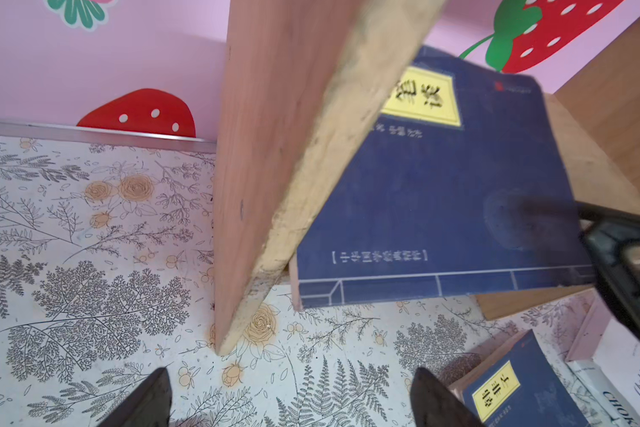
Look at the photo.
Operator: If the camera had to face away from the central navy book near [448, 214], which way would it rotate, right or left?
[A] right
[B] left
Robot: [B]
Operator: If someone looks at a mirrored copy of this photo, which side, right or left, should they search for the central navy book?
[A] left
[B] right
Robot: [A]
